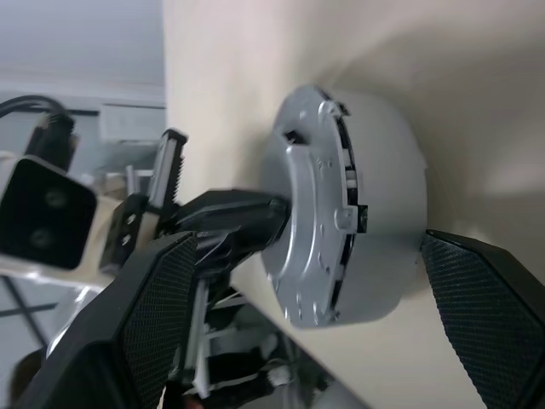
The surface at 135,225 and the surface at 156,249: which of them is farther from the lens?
The surface at 135,225
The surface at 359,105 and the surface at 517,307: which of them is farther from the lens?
The surface at 359,105
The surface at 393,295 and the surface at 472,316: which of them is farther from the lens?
The surface at 393,295
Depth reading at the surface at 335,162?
92 millimetres
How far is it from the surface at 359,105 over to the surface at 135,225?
107 millimetres
